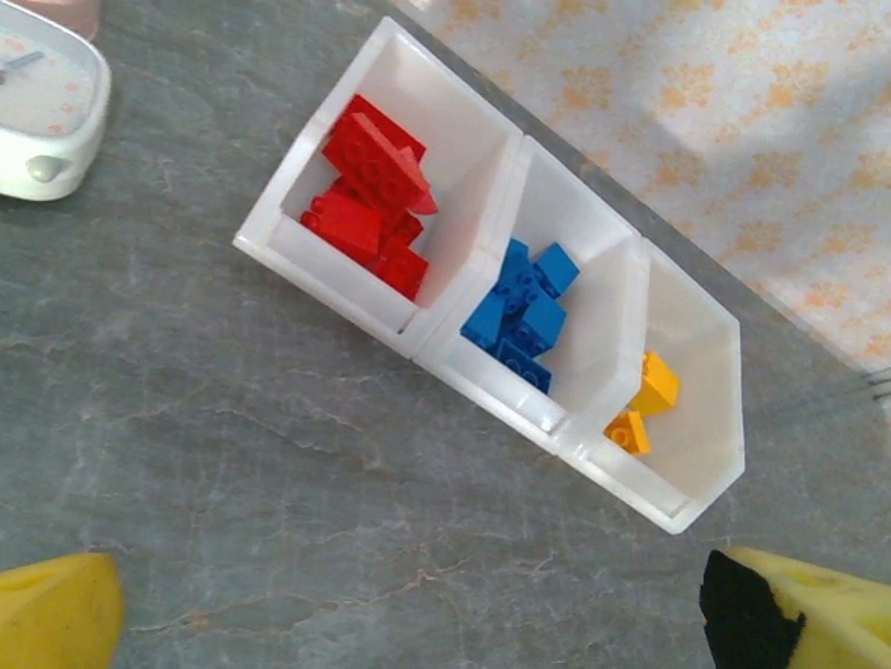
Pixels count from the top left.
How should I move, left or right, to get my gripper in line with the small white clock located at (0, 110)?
left

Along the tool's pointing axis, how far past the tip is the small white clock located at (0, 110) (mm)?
215

